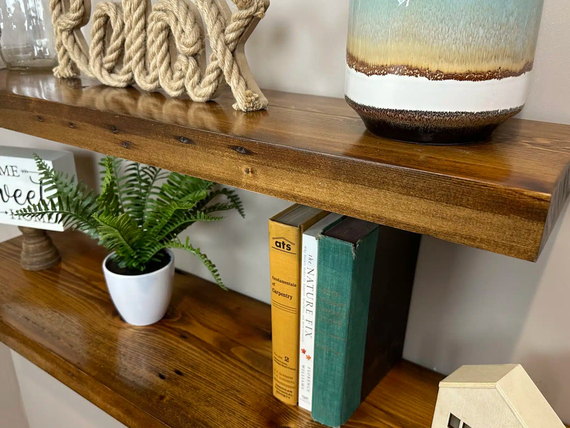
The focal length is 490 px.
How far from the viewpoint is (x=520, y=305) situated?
0.58 metres

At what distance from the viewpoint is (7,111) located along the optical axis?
0.65 m

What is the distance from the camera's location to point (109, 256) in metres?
0.78

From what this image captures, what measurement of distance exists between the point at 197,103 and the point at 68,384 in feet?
1.45

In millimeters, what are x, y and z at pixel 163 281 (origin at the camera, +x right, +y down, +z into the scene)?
(-185, 103, 743)

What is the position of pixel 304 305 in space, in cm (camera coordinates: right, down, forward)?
(2, 10, 55)

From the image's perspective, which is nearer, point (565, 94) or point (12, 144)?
point (565, 94)

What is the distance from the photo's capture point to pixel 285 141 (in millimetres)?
421

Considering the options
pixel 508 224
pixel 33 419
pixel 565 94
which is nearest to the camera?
pixel 508 224

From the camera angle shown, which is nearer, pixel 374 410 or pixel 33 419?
pixel 374 410

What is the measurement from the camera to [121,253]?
2.40ft

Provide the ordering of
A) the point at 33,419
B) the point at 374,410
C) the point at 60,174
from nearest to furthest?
the point at 374,410
the point at 60,174
the point at 33,419

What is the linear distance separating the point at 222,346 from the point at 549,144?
0.50m

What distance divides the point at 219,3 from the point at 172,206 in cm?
27

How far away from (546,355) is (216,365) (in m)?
0.42

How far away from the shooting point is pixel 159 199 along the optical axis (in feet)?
2.42

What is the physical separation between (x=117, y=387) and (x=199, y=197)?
27 cm

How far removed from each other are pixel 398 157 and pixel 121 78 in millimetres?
434

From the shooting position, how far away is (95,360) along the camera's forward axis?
692 millimetres

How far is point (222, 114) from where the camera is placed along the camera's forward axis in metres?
0.52

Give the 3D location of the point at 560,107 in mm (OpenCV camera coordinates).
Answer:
(277, -107, 496)

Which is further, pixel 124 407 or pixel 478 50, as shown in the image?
pixel 124 407

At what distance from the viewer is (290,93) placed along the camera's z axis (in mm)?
656
